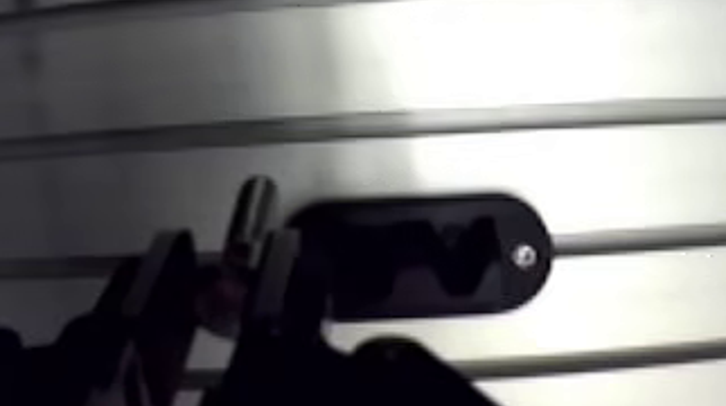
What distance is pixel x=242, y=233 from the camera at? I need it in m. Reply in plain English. Around 0.188 metres.
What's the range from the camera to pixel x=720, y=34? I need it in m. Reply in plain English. Somewhere near 0.304 metres.
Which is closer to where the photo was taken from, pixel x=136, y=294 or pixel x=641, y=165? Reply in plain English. Pixel x=136, y=294, it seems.
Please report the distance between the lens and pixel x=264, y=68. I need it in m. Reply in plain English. 0.314 metres or so.
